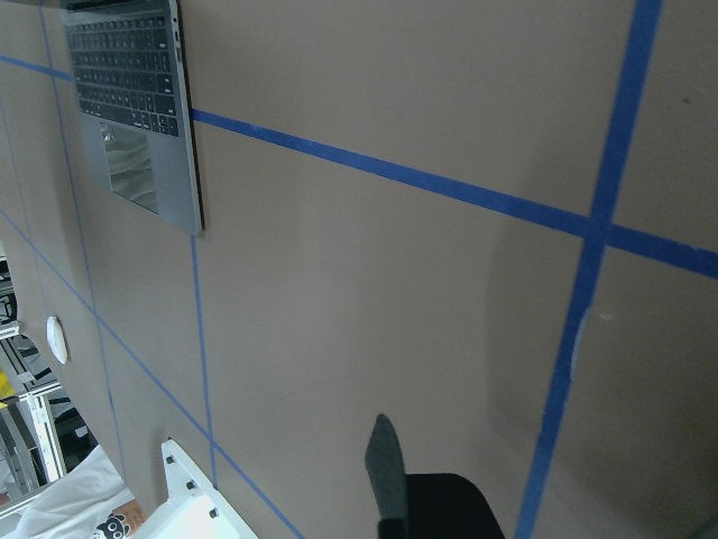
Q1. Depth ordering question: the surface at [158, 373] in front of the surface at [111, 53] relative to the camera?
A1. no

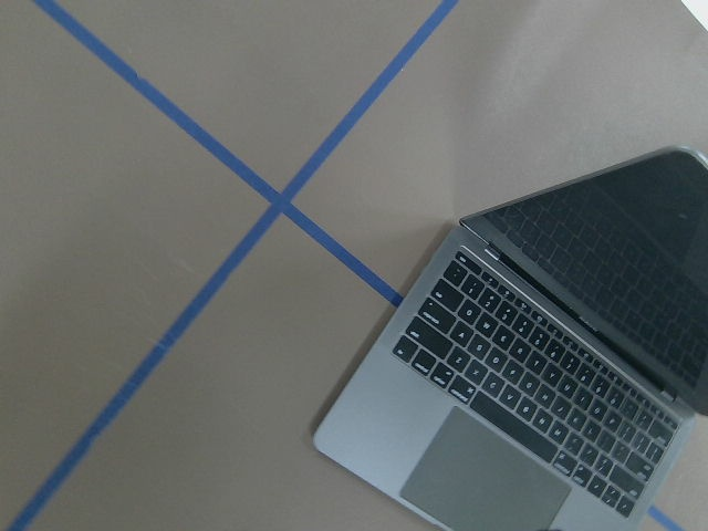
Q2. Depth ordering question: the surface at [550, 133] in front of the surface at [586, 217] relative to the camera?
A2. no

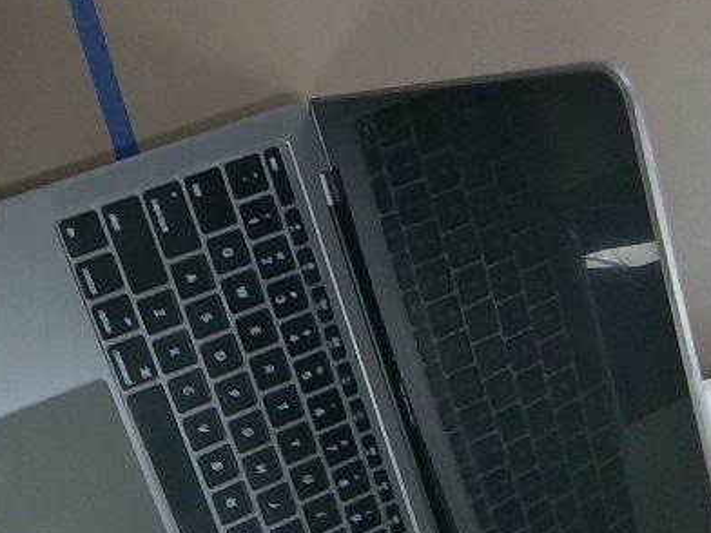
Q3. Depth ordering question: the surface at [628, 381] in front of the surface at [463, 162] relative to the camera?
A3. yes

